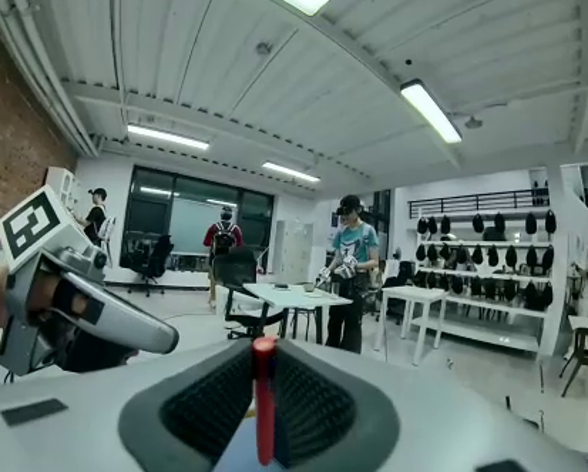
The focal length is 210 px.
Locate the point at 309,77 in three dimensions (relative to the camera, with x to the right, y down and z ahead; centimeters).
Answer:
(19.7, -162.2, 191.5)

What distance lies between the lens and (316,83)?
6.561 feet

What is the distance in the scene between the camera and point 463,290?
255.1 centimetres

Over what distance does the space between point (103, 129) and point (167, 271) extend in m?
2.907

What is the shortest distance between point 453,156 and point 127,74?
4.553 metres

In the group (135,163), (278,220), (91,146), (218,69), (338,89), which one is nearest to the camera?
(218,69)

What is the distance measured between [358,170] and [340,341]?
338.2cm

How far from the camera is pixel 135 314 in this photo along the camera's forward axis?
5.54 inches

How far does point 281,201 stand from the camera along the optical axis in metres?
4.872

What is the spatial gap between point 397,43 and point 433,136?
1446 mm

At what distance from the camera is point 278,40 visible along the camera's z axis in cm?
146.7

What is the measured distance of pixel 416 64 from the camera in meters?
1.561

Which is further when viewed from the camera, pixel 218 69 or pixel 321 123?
pixel 321 123

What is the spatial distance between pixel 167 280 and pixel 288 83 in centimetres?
388.5

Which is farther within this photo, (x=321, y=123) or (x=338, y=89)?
(x=321, y=123)

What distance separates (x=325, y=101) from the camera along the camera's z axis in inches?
90.60

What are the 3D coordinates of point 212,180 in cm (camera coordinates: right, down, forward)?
(-169.7, -117.4, 422.2)

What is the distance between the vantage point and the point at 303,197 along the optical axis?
5170mm

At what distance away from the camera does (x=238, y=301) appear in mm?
1870

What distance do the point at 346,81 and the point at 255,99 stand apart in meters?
1.081

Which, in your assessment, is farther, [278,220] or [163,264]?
[278,220]

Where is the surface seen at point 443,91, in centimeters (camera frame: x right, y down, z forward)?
(162.7, -149.0, 181.0)

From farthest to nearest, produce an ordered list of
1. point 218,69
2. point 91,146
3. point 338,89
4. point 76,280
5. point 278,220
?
1. point 278,220
2. point 91,146
3. point 338,89
4. point 218,69
5. point 76,280
